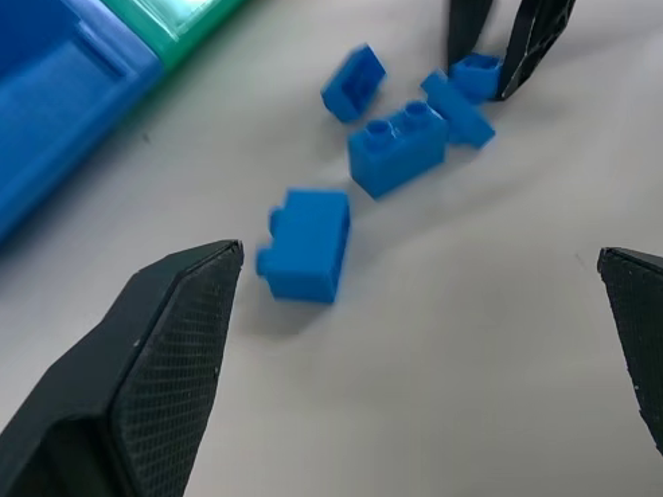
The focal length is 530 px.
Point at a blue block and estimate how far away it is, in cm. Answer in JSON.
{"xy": [301, 261], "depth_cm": 15.6}
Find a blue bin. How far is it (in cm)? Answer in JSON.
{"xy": [51, 69], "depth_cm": 17.2}
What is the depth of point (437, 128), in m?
0.187
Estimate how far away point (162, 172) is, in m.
0.201
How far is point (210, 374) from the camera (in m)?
0.083
